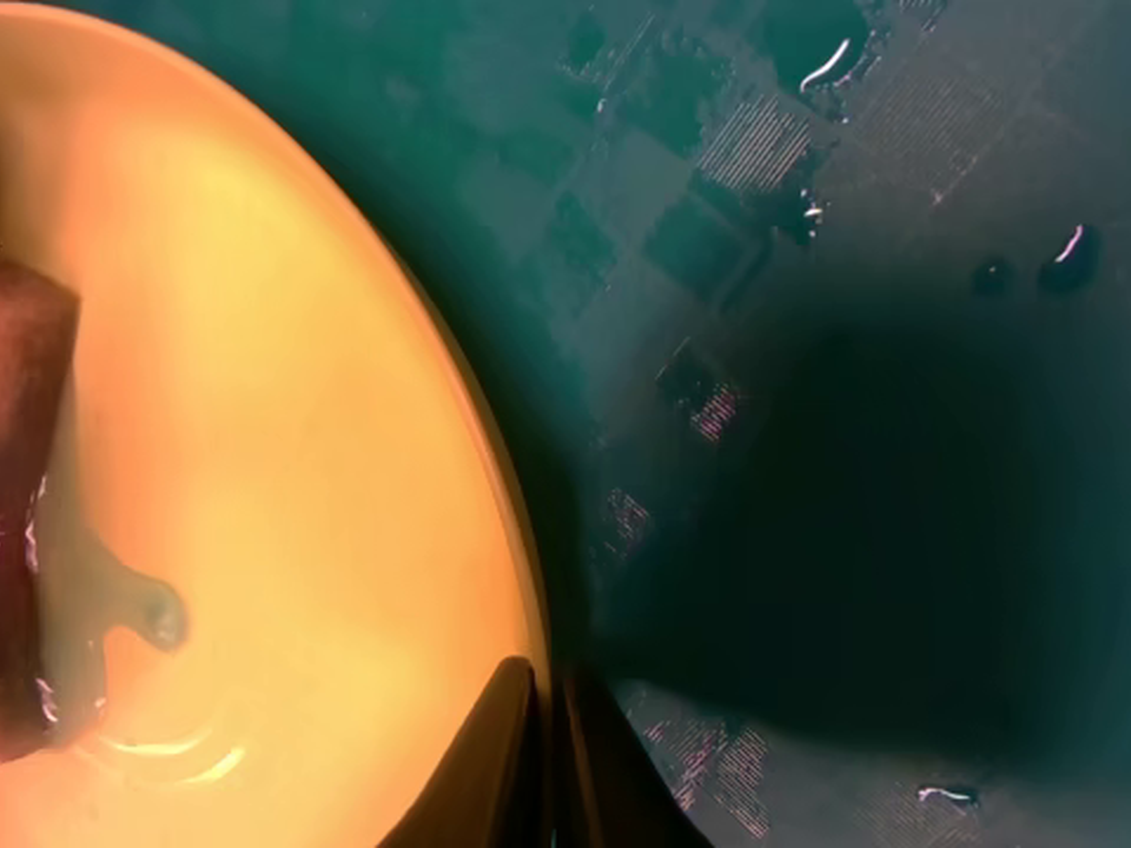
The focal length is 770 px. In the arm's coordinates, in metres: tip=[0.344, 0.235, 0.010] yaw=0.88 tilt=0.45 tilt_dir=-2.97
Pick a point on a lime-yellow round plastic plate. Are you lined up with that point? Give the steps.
Lime-yellow round plastic plate: pixel (15, 133)
Where the gripper would land: (573, 660)
Gap right in the image: about -0.099 m
Gap up in the image: about 0.077 m
Image right, in the arm's axes = (cos(yaw), sin(yaw)) = (cos(0.88), sin(0.88)) = (0.637, 0.771)
Image up, in the arm's axes = (-sin(yaw), cos(yaw)) = (-0.771, 0.637)
Move = gap right * image right + gap up * image up = -0.099 * (0.637, 0.771) + 0.077 * (-0.771, 0.637) = (-0.122, -0.027) m
Goal = tip + move = (0.344, 0.235) + (-0.122, -0.027) = (0.222, 0.208) m
Distance to move = sqrt((-0.122)^2 + (-0.027)^2) = 0.125 m
Lined up (within 0.02 m)? 0.125 >= 0.02, so no
